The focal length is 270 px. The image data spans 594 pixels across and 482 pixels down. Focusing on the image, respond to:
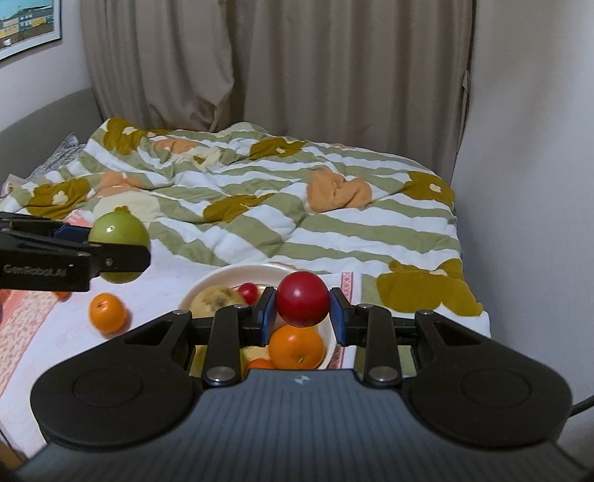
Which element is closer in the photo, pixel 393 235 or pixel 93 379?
pixel 93 379

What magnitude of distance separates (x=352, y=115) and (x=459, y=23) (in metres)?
0.718

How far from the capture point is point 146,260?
16.6 cm

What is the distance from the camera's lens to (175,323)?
83mm

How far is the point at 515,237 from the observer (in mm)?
619

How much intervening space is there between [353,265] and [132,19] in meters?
1.663

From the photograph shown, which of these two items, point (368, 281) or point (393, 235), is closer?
point (368, 281)

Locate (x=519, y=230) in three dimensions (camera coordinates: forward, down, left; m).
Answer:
(0.598, 0.007, -0.612)

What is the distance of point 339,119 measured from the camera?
1.290 meters

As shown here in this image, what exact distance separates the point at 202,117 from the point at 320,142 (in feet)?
2.157

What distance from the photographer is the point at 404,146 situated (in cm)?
132.8

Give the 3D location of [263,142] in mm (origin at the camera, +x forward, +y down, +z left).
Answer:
(1197, -384, 166)

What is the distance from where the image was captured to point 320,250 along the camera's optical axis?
71.6 cm

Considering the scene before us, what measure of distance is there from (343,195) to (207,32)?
1000 mm

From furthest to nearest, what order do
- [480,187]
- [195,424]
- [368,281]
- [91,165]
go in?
[91,165], [480,187], [368,281], [195,424]

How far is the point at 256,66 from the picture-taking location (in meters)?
1.164

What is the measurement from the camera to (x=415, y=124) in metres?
1.228

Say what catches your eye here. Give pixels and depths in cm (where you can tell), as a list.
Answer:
- wall [531,148]: 54.0 cm
- loose orange [107,312]: 28.6 cm
- smaller orange fruit [61,295]
- striped flowered quilt [282,211]: 77.7 cm
- white fruit bowl [223,276]: 36.6 cm
- yellow-brown pear [214,299]: 29.0 cm
